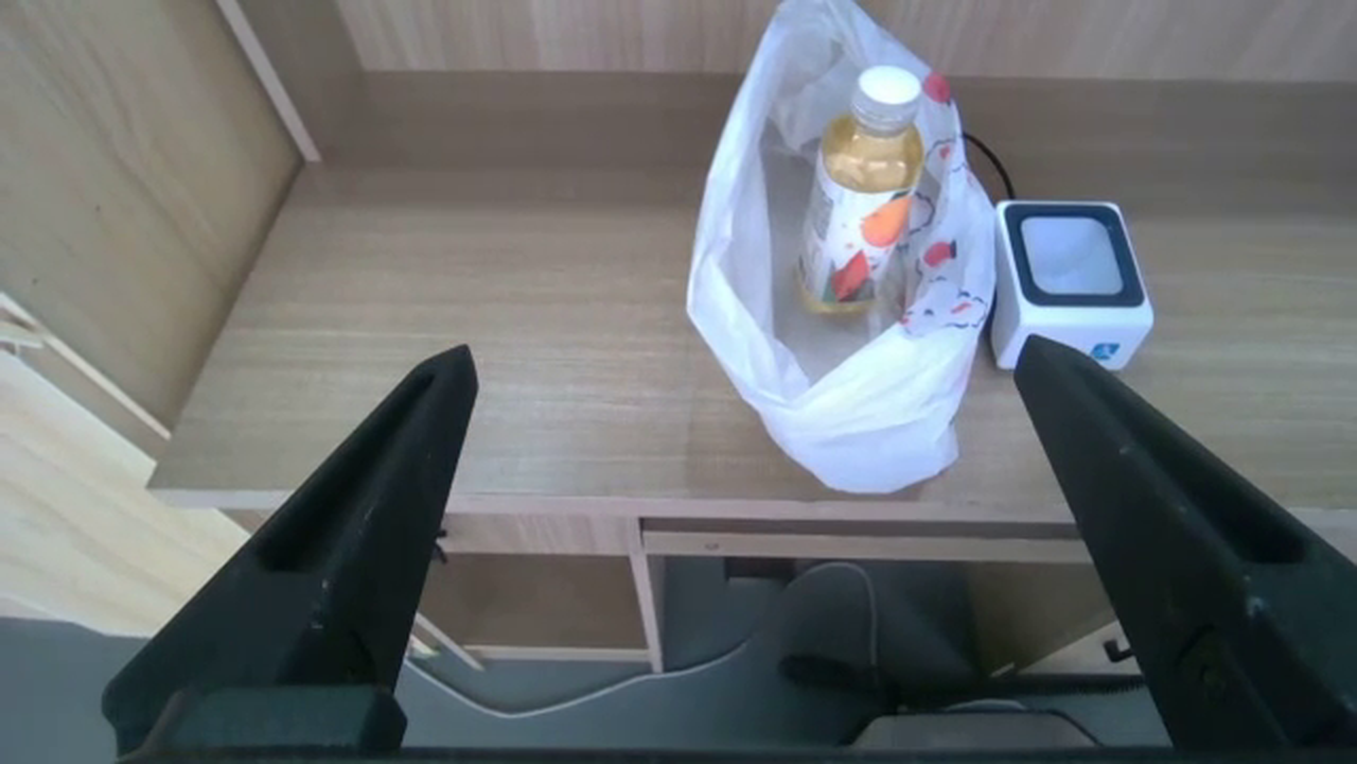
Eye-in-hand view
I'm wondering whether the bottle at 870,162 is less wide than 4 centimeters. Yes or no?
No.
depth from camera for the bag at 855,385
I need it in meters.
~0.38 meters.
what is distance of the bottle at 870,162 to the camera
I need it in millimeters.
~421 millimeters.
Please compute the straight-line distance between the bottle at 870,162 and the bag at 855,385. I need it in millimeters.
~143 millimeters.
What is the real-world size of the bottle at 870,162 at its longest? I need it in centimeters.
~18 centimeters.
